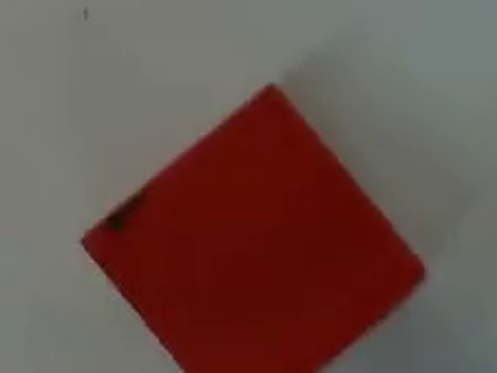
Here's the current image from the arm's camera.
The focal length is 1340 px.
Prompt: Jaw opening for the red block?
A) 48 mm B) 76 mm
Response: A

